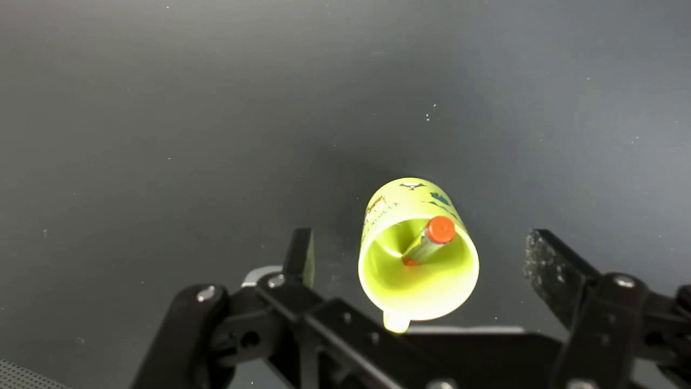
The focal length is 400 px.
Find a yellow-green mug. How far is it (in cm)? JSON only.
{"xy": [418, 292], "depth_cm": 32.8}
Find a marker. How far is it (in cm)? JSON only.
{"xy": [438, 234], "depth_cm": 25.6}
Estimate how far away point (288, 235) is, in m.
0.40
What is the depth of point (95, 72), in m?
0.36
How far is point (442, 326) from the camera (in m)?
0.42
